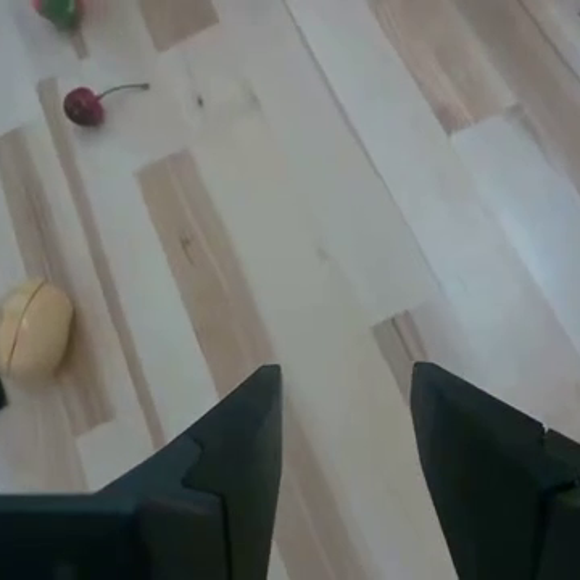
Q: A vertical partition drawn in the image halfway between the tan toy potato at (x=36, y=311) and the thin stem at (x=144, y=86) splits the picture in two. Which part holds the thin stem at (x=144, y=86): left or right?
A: Right
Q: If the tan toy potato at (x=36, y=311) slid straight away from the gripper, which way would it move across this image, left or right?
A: Left
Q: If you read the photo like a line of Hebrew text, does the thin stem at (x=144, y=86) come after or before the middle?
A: After
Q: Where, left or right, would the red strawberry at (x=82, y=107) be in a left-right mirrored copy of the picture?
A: Right
